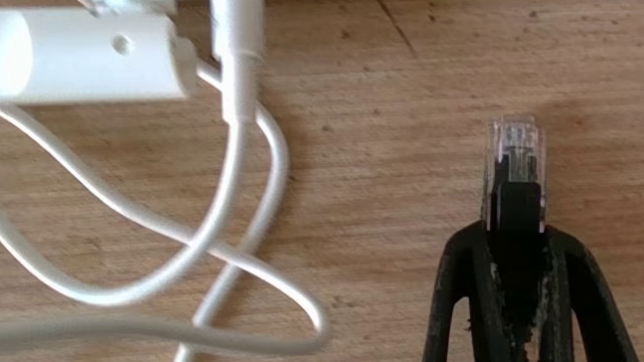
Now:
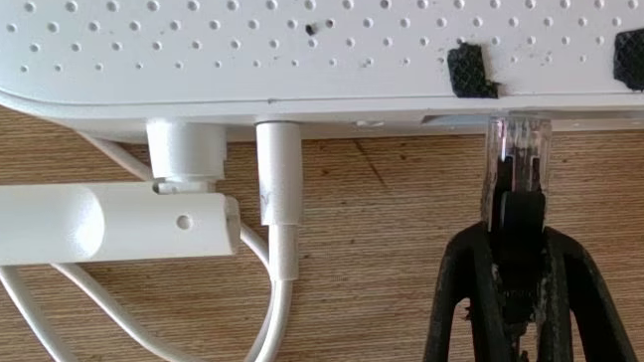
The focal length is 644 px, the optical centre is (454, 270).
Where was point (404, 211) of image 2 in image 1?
[433, 77]
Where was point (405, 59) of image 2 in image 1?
out of view
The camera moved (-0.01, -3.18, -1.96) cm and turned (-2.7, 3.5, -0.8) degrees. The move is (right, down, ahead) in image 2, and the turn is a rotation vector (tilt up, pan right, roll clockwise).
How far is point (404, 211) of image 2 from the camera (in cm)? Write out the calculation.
In image 1: (433, 77)
Lens distortion: small
Corrected for the turn = (433, 77) rotated by (2.7, -3.5, 0.8) degrees = (396, 42)
Shift in y = 42 - 211 = -169 px
Pixels from centre = 42 - 270 = -228 px
Depth = (focal length * move down - pixels from centre * move ahead) / shift = (644 * (-3.18) - (-228) * (-1.96)) / (-169) = (-2047.92 - 446.88) / (-169) = -2494.8 / (-169) = 14.8 cm
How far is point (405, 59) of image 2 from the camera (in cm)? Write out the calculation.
In image 1: out of view, so can't triangulate
Estimated depth: about 11.1 cm
